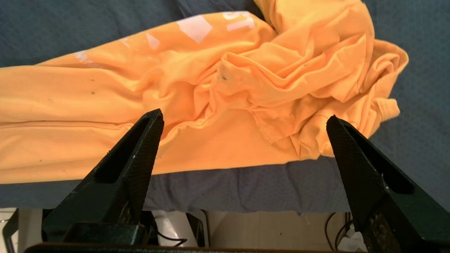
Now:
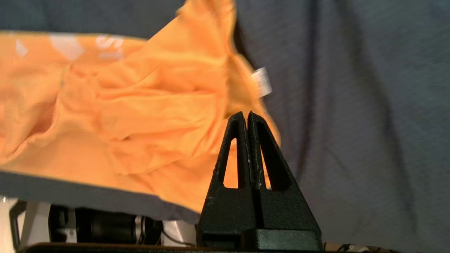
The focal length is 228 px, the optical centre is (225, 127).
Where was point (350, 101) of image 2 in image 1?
hidden
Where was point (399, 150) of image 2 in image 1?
hidden
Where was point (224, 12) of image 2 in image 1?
out of view
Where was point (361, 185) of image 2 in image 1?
hidden
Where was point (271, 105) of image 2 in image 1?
hidden
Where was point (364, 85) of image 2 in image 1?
hidden
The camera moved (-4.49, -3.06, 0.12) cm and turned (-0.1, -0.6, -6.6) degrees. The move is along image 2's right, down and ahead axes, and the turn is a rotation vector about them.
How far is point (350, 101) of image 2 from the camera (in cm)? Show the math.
Same point in image 1: hidden, so can't triangulate
Estimated depth ≈ 23.9 cm
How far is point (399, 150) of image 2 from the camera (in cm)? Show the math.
Same point in image 1: hidden, so can't triangulate
Estimated depth ≈ 24.7 cm
